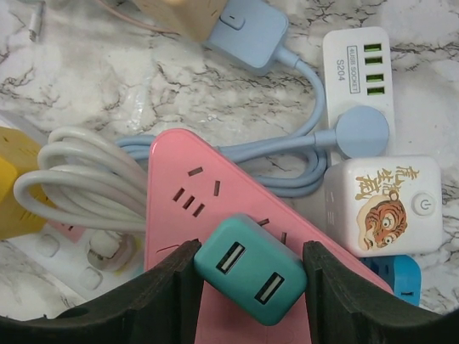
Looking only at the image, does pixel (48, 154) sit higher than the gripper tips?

Yep

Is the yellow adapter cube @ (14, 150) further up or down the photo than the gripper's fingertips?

Up

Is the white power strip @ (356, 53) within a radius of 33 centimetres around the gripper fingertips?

Yep

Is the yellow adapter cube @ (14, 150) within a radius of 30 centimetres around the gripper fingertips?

Yep

